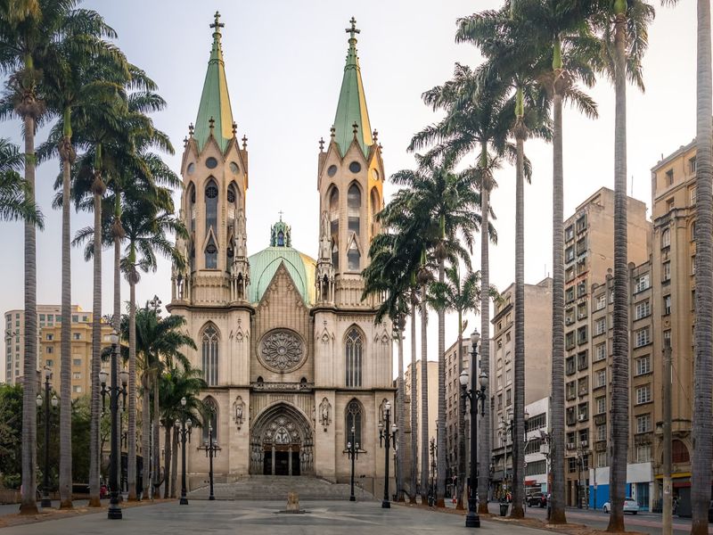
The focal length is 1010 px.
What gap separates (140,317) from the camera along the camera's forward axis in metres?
60.6

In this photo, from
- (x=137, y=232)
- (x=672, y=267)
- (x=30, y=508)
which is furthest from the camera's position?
(x=672, y=267)

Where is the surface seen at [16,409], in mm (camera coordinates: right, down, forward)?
(-26090, 10908, 77688)

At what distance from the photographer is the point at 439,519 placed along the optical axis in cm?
3812

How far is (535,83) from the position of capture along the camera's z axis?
139 ft

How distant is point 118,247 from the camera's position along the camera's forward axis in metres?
50.4

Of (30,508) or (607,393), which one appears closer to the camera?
(30,508)

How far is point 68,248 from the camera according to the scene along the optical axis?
135 ft

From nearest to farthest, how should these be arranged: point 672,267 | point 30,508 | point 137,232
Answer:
1. point 30,508
2. point 137,232
3. point 672,267

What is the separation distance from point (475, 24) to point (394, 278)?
76.6 ft

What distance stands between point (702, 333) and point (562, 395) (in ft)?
35.6

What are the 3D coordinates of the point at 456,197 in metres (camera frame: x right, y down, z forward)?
(5.40, -3.77, 54.50)

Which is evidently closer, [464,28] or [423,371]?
[464,28]

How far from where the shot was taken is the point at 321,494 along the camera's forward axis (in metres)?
79.0

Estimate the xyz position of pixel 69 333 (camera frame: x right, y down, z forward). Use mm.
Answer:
(-11471, 2614, 40406)

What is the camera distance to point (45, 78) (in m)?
38.4

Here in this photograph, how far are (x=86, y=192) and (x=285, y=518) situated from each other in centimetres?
1951

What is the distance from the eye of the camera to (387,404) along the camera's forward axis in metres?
58.8

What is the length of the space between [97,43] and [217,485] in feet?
158

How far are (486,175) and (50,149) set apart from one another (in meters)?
19.8

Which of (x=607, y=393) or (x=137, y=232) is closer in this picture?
(x=137, y=232)

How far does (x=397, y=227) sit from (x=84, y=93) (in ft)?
85.5

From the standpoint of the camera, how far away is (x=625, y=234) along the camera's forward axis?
30047 millimetres
